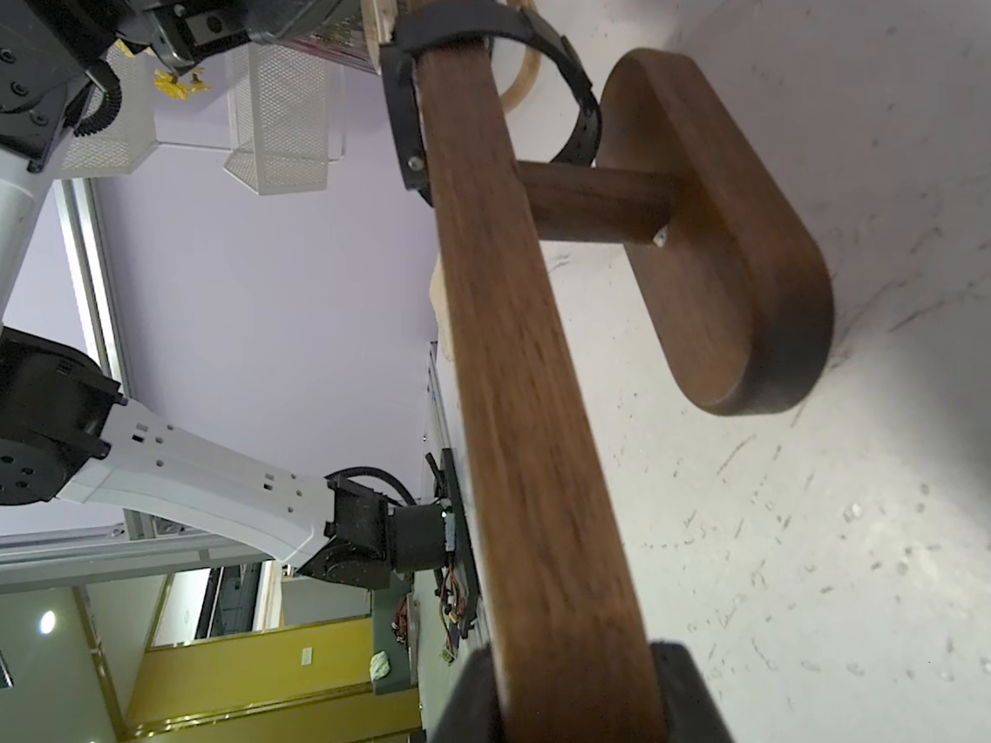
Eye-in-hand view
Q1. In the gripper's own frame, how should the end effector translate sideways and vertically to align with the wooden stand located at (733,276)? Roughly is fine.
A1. 4 cm right, then 4 cm up

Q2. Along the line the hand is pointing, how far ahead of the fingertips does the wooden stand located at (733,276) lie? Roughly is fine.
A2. 7 cm

